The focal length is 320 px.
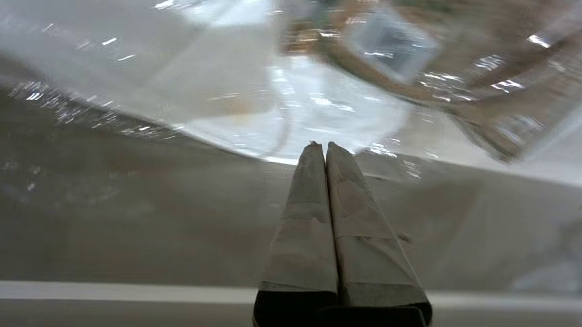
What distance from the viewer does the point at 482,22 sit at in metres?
0.204

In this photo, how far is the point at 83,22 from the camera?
0.198m

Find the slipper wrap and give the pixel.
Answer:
(296,103)

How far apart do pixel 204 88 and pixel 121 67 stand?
55 mm

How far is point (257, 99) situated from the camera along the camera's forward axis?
9.37 inches

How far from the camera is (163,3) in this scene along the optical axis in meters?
0.199

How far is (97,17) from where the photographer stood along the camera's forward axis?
19.9 cm

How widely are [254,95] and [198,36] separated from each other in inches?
2.11

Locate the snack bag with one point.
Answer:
(424, 49)

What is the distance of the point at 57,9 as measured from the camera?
191 millimetres

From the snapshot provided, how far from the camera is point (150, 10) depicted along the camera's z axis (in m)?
0.201

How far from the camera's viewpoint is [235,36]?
0.694ft

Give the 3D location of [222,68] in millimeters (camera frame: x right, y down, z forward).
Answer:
(-47, -66, 223)

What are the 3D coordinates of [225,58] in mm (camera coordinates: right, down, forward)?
(-45, -71, 219)
